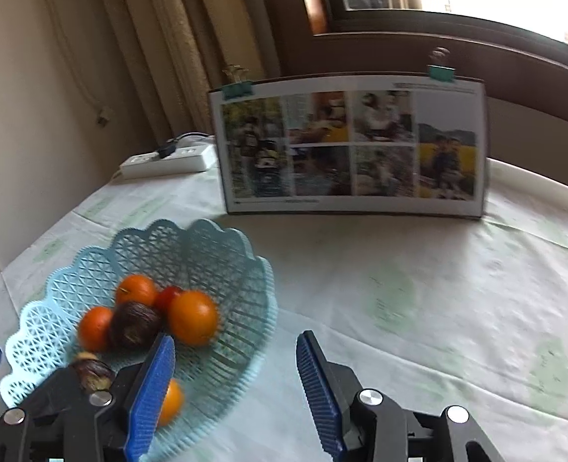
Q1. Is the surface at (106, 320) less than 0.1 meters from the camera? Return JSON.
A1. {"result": false}

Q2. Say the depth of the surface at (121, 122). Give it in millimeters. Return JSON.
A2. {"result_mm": 756}

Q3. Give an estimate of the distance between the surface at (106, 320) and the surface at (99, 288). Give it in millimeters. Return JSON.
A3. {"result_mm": 55}

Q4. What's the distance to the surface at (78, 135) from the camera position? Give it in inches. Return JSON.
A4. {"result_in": 26.2}

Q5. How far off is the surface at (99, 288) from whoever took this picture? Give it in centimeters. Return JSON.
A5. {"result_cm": 23.9}

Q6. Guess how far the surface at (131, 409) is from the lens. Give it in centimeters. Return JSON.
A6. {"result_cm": 6.3}

